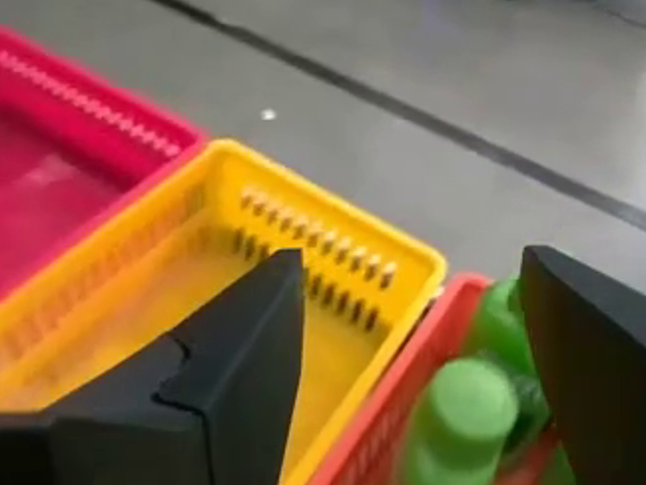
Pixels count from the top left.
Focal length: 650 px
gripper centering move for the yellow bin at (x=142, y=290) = 9.9 centimetres left and 8.5 centimetres down
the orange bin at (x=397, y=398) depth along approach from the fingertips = 7.1 centimetres
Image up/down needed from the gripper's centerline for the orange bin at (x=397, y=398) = down
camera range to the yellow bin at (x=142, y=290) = 25.9 centimetres
